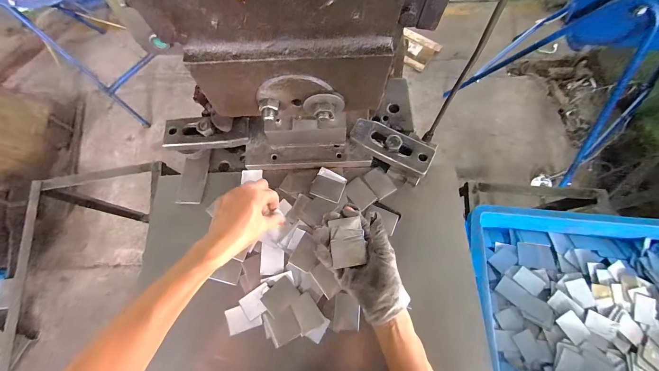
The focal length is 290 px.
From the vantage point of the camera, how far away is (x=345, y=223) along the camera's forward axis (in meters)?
0.41

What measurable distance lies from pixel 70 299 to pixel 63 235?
29.1 cm

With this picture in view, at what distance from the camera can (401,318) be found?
359mm

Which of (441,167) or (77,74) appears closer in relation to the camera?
(441,167)

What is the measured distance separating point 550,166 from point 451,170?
0.47 metres

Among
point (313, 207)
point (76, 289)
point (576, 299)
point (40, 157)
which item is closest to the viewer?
point (313, 207)

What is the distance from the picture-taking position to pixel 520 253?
1.870ft

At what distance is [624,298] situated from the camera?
20.31 inches

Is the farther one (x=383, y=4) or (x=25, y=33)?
(x=25, y=33)

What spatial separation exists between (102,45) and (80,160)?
0.73m

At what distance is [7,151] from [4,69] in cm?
87.3

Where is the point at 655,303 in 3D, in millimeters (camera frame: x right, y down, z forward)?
(585, 212, 511)

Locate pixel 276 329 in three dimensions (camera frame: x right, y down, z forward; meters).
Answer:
(-0.074, 0.199, 0.395)

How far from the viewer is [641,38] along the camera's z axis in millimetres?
773

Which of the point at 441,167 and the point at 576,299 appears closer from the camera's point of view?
the point at 576,299

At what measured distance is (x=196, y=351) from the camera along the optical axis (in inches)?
15.58

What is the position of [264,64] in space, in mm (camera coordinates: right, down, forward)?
(-52, -97, 229)

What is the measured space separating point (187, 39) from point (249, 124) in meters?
0.26

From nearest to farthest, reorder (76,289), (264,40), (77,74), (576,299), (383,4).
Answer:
(383,4)
(264,40)
(576,299)
(76,289)
(77,74)

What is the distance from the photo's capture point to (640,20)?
29.74 inches

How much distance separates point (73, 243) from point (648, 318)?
1.84 metres

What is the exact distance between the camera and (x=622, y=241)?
1.943ft

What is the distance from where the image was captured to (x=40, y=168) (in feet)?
4.36
